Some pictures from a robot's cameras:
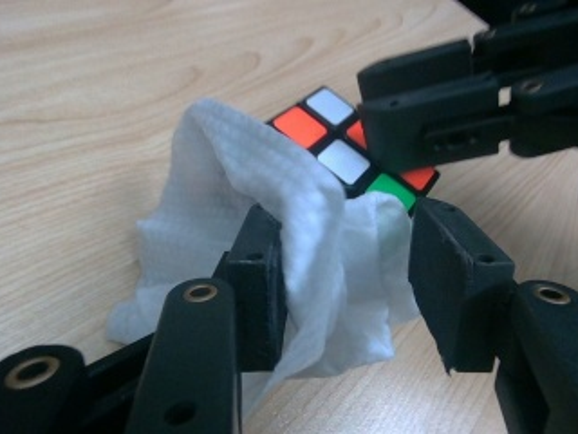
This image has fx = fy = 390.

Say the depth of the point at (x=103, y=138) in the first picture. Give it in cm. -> 17.6
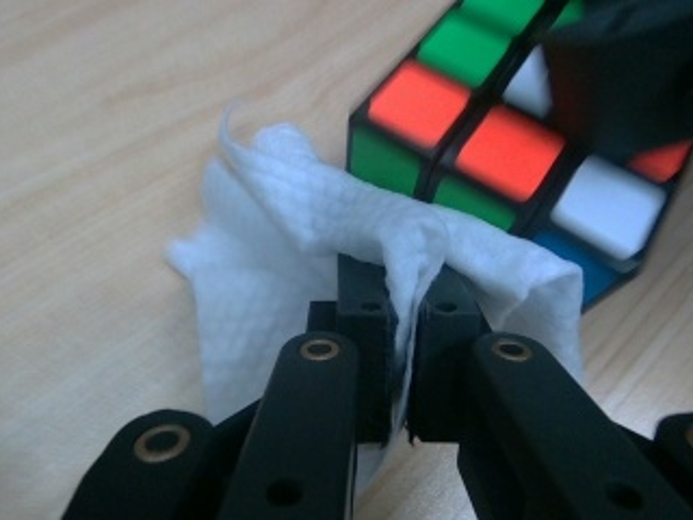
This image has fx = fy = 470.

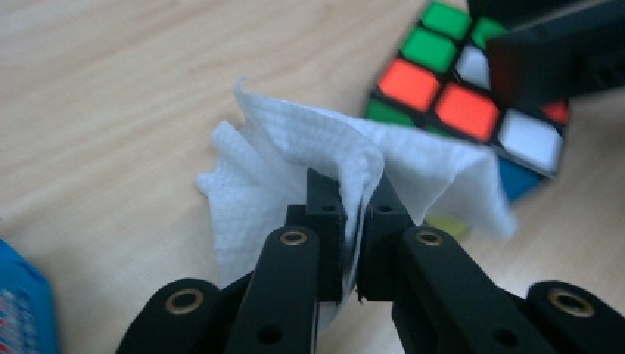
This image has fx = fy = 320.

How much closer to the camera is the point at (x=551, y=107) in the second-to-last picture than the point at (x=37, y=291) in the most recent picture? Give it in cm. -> 2.5
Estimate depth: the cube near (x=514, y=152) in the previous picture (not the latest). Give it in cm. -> 8.3
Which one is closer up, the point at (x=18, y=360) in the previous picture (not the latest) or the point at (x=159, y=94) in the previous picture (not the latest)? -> point at (x=18, y=360) in the previous picture (not the latest)
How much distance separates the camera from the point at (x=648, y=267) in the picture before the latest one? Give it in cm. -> 13.7
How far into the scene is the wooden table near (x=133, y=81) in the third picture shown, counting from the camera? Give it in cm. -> 16.5
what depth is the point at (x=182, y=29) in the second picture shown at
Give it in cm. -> 17.5
